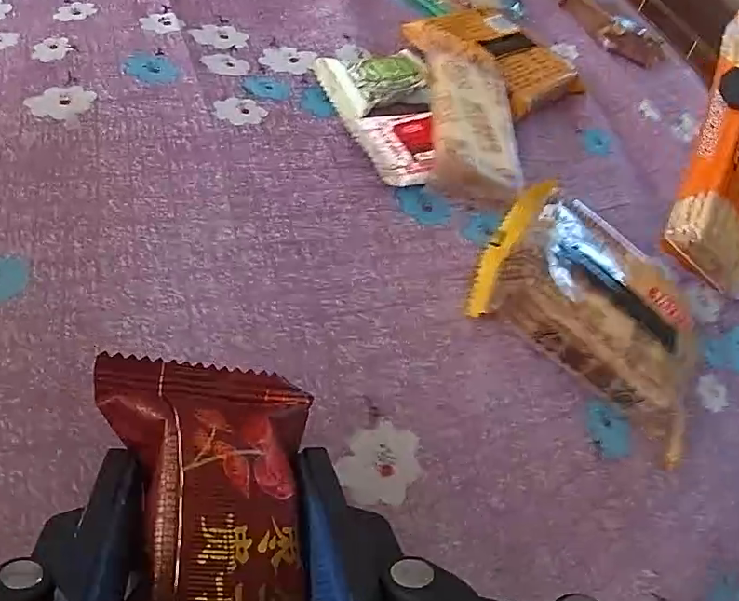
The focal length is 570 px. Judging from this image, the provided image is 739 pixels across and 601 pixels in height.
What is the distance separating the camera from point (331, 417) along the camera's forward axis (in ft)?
0.489

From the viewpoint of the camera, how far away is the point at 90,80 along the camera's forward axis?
19.8cm

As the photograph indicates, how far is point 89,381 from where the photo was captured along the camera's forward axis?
0.424 feet

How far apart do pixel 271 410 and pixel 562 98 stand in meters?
0.282

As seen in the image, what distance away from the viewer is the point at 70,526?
0.256ft

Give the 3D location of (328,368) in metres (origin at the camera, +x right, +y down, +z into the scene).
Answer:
(-0.011, 0.019, 0.158)

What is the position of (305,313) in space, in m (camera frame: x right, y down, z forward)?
(-0.019, 0.004, 0.166)

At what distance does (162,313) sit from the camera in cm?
14.9

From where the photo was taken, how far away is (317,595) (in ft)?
0.268

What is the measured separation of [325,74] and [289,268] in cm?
10.9

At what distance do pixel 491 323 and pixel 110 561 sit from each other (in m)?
0.145

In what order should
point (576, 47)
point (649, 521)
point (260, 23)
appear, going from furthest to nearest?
1. point (576, 47)
2. point (260, 23)
3. point (649, 521)

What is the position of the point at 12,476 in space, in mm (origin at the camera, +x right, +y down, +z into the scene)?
(-79, 41, 108)

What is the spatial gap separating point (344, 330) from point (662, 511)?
5.04 inches

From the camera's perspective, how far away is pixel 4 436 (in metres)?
0.112

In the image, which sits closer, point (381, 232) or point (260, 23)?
point (381, 232)

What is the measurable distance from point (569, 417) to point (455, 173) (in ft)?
0.321

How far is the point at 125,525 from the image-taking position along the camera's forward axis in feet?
0.275

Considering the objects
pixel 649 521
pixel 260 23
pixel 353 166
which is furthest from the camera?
pixel 260 23

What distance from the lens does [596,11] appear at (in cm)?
42.2

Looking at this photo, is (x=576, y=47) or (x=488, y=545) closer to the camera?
(x=488, y=545)

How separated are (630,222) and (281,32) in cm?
19.6

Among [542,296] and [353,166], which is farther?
[353,166]
